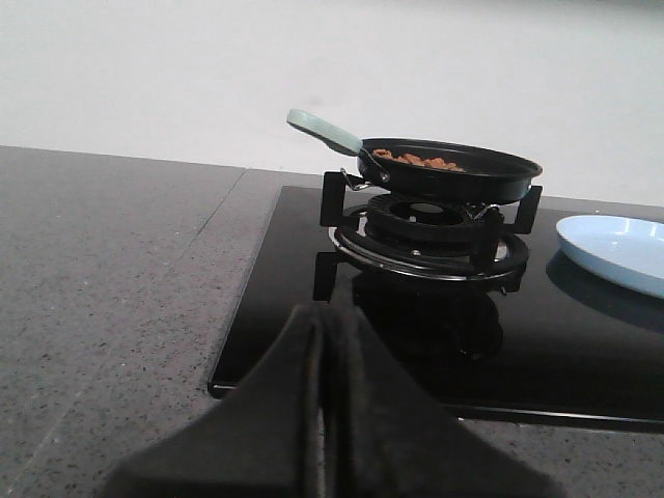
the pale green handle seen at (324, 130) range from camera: 36.3cm
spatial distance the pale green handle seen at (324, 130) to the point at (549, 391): 21.8cm
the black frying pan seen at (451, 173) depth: 37.5cm
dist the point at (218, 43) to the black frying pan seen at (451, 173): 43.8cm
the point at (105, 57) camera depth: 68.4cm
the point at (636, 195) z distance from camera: 75.3cm
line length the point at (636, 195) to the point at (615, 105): 14.0cm
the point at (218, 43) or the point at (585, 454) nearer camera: The point at (585, 454)
